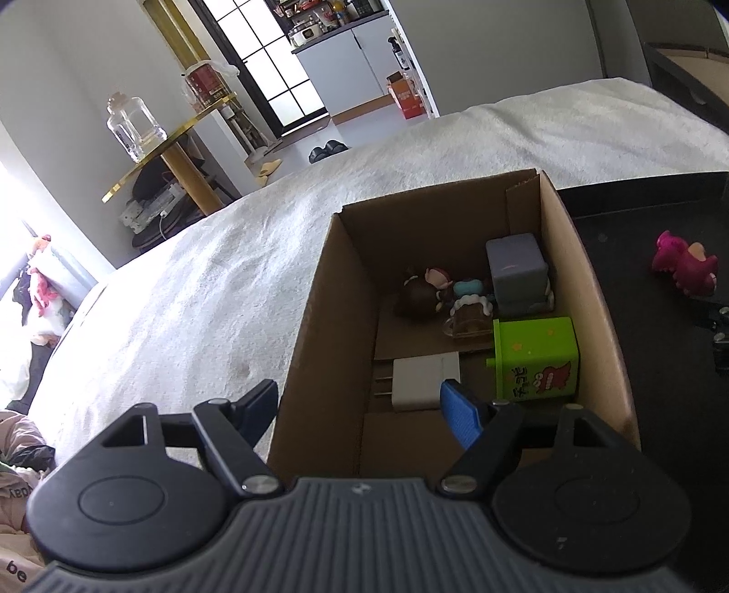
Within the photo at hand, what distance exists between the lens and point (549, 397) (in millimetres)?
157

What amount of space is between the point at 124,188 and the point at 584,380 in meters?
1.866

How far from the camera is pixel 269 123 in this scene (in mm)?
2777

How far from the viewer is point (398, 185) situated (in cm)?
45.0

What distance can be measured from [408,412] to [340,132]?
7.815ft

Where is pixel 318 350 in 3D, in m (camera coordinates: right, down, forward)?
(-0.021, 0.025, 0.177)

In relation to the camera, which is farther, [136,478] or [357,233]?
[357,233]

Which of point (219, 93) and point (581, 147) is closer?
point (581, 147)

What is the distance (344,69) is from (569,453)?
2.646m

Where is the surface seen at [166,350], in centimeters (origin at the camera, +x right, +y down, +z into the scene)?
(-27.4, 6.7, 42.5)

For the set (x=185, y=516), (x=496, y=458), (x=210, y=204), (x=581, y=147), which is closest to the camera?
(x=185, y=516)

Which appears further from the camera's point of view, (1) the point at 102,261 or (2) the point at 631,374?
(1) the point at 102,261

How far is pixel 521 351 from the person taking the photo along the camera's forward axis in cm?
15.7

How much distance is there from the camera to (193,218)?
50.12 inches

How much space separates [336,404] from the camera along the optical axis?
0.602ft

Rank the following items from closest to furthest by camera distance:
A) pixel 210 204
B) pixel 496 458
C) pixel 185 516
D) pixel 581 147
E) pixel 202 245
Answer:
pixel 185 516, pixel 496 458, pixel 581 147, pixel 202 245, pixel 210 204

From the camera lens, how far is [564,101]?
16.16 inches

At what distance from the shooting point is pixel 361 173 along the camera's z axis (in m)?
0.530

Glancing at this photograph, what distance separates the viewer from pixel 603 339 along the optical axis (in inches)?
4.33

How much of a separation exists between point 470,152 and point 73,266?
2.020 meters

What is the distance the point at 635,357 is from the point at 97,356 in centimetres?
85.1

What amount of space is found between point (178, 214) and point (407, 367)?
4.441 feet

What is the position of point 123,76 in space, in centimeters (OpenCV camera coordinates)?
(-115.9, -111.6, 107.1)
